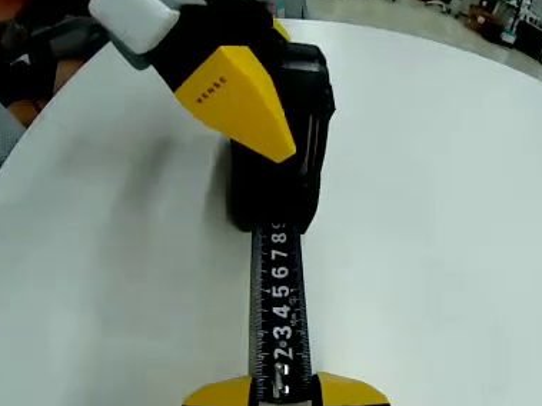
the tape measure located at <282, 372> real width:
2 cm
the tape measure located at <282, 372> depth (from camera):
11 cm
